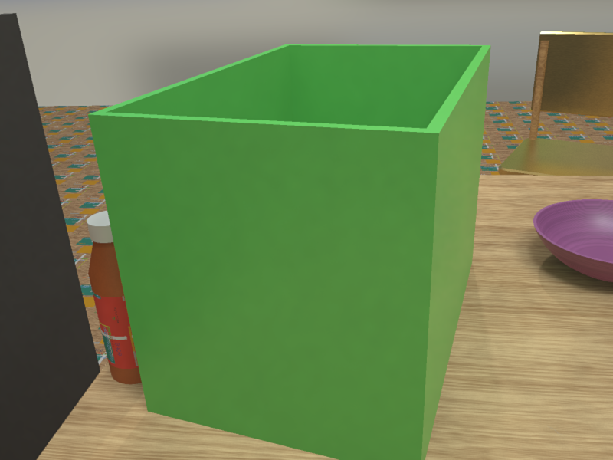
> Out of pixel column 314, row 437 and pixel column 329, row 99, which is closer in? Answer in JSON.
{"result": "pixel column 314, row 437"}
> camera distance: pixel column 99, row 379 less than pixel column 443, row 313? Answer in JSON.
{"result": false}
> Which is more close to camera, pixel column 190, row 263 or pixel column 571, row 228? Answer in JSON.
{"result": "pixel column 190, row 263"}
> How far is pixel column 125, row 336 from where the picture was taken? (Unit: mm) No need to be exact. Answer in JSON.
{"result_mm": 437}
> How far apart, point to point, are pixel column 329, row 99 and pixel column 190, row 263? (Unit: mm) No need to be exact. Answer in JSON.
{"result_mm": 295}
